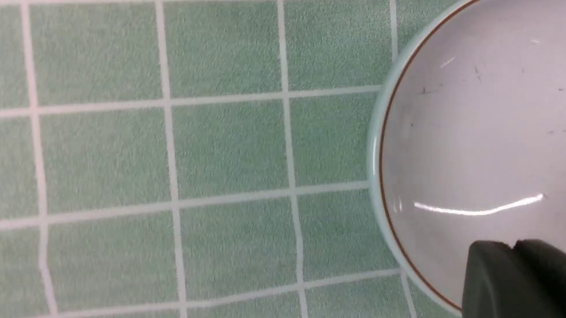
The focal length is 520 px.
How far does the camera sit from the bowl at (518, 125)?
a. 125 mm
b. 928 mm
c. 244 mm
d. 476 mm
c
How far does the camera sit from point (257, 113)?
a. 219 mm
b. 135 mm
a
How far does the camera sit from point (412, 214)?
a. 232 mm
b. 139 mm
a
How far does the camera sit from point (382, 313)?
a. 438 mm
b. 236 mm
b
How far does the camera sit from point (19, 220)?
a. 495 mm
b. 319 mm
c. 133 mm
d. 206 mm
d
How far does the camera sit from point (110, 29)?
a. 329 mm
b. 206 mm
b
